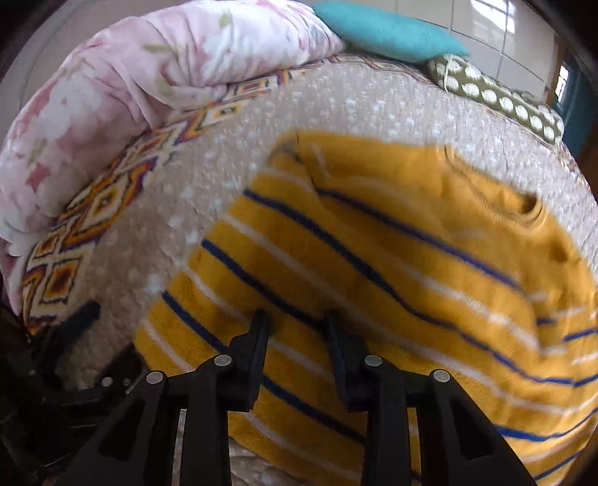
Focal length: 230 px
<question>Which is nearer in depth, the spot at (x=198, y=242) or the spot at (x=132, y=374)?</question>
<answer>The spot at (x=132, y=374)</answer>
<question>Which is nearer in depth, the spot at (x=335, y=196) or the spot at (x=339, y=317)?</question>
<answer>The spot at (x=339, y=317)</answer>
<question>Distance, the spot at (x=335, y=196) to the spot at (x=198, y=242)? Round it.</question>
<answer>11 cm</answer>
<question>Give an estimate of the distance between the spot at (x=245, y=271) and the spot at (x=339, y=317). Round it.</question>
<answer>6 cm</answer>
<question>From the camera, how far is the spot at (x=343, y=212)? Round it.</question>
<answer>13 cm</answer>
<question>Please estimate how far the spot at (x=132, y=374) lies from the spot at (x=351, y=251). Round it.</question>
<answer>14 cm</answer>
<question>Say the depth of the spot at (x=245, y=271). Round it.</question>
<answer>12 cm</answer>
